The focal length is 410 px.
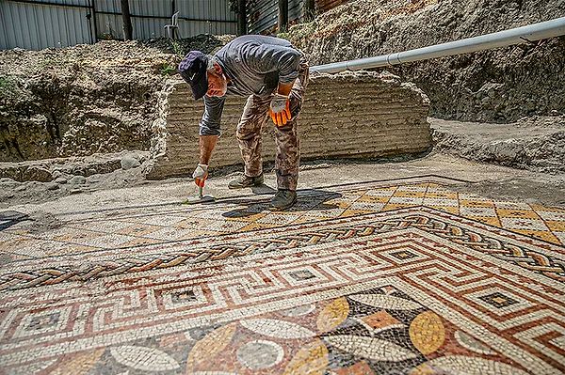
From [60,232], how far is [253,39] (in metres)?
1.53

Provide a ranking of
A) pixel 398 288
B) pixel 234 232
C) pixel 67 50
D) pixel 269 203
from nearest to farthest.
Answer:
pixel 398 288, pixel 234 232, pixel 269 203, pixel 67 50

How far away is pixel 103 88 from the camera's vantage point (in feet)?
16.8

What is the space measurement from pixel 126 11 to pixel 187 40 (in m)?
2.71

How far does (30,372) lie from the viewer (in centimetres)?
98

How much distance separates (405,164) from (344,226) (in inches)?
96.6

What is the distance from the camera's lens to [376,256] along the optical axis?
1.64m

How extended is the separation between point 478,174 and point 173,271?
298 cm

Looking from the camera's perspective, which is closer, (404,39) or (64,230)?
(64,230)

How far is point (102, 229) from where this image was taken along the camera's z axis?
7.11ft

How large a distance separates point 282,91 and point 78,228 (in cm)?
135

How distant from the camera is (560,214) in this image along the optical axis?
2184 mm

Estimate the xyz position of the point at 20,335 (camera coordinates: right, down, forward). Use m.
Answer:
(-0.74, 0.42, 1.14)

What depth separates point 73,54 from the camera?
7219 mm

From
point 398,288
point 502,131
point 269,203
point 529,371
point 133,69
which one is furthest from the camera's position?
point 133,69

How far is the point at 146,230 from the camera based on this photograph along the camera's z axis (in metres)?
2.11

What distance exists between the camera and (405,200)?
103 inches

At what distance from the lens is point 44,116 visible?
484 centimetres

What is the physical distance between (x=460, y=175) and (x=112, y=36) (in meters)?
11.7

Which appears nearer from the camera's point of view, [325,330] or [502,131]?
[325,330]

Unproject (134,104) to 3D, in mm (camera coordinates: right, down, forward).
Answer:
(-1925, -1075, 5273)

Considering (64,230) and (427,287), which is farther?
(64,230)

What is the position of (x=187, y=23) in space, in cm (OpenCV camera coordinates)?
(-321, -559, 1378)
